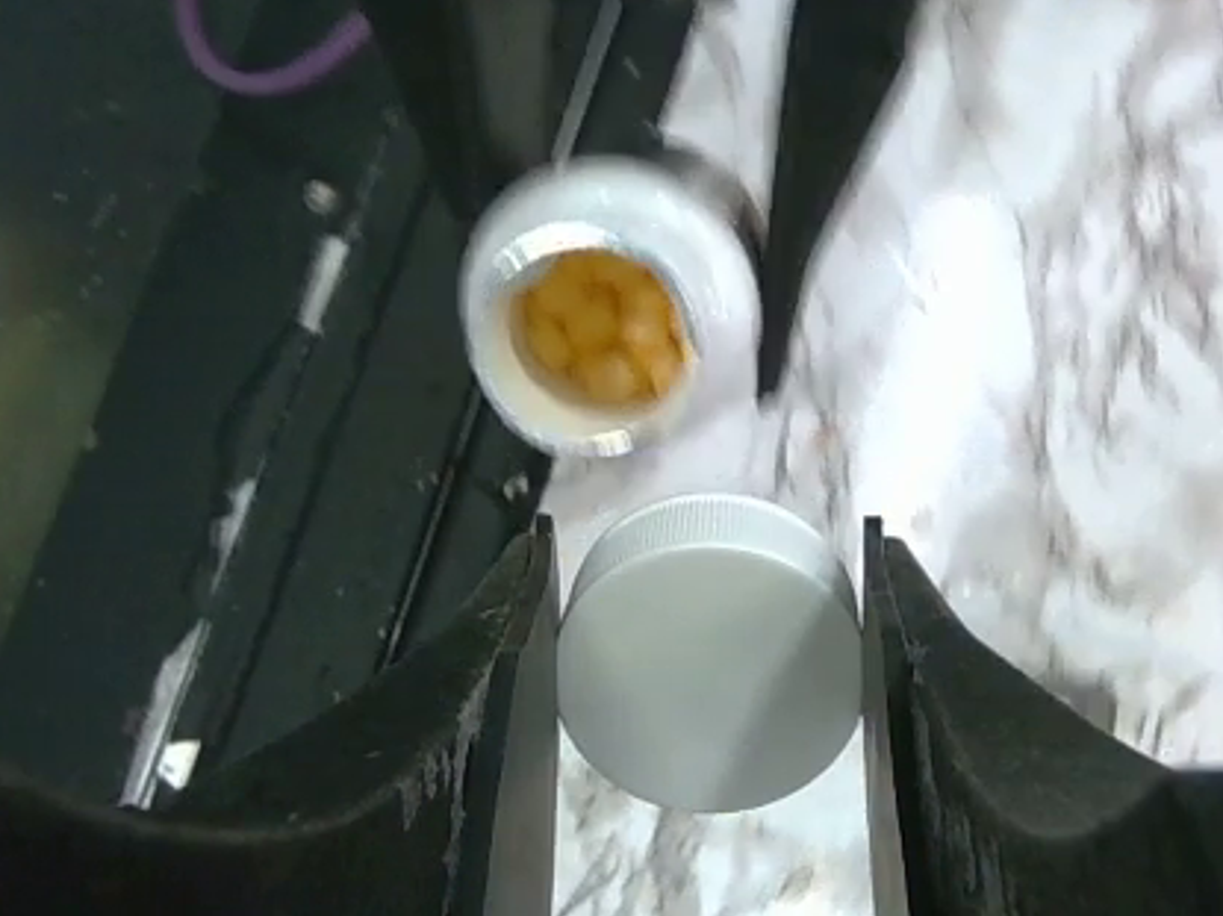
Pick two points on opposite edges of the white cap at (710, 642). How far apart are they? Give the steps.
Physical span ≈ 4.0 cm
Edges: (710, 496), (710, 811)
Span in the image = 811 - 496 = 315 px
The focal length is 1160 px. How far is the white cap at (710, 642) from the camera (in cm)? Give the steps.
Depth = focal length · physical span / span in the image = 1160 · 4.0 / 315 = 14.7 cm
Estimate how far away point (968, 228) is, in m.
0.446
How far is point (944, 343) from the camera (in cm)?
43.6
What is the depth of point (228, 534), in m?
0.402
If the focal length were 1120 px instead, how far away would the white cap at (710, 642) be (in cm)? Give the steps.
Depth = focal length · physical span / span in the image = 1120 · 4.0 / 315 = 14.2 cm
